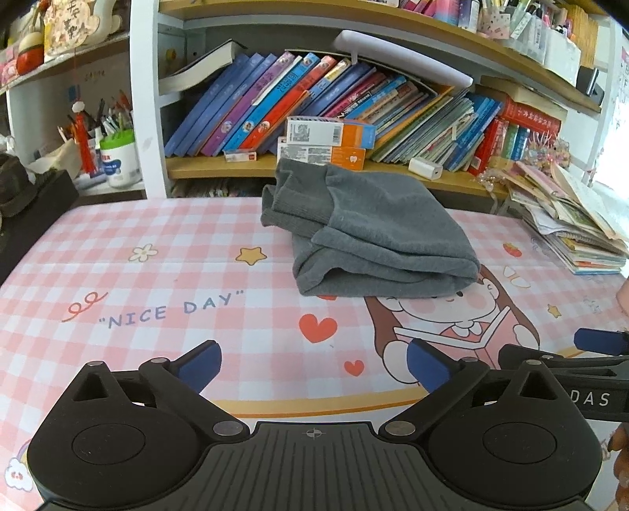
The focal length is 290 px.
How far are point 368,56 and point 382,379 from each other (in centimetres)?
45.5

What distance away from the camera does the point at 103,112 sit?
475 mm

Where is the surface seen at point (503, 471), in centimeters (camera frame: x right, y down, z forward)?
(3.8, 4.0, 3.9)

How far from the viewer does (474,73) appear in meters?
0.506

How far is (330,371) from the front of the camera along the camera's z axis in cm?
22.4

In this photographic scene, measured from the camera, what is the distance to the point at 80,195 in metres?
0.442

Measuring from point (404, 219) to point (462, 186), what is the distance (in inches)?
10.94

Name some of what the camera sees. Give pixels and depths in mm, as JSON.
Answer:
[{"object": "folded grey garment", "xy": [373, 232], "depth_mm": 259}, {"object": "pink checked table mat", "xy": [157, 274], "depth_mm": 293}]

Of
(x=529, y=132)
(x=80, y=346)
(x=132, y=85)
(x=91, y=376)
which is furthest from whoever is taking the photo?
(x=529, y=132)

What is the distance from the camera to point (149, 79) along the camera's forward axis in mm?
307

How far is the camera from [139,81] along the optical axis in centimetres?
30.4

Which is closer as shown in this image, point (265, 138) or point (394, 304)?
point (394, 304)

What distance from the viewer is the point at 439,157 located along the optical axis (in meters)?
0.534

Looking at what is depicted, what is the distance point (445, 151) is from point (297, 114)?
302mm

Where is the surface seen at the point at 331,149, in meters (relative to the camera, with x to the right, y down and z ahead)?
(0.027, -0.197, 0.445)

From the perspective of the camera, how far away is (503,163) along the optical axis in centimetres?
57.4

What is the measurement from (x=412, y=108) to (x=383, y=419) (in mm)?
502

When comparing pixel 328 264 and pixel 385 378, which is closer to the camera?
pixel 385 378
